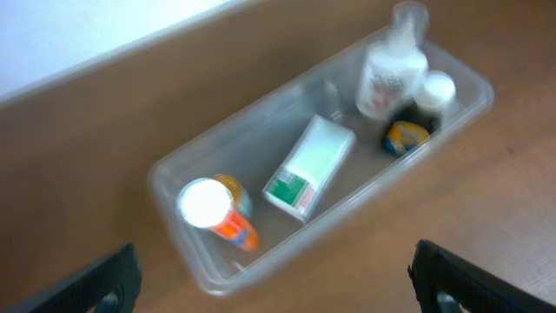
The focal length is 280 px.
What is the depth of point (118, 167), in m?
0.39
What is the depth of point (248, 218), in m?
0.34
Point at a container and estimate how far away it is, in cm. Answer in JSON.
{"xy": [241, 149], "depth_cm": 38.3}
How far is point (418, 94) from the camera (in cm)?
27.3
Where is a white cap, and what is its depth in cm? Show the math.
Location: (205, 200)
Endpoints: (186, 221), (223, 184)
Apparent size = sqrt((223 - 186)**2 + (221 - 184)**2) = 52 px
True size ~ 3.5 cm
Distance from the camera = focal length * true size / apparent size = 280 * 3.5 / 52 = 18.8 cm
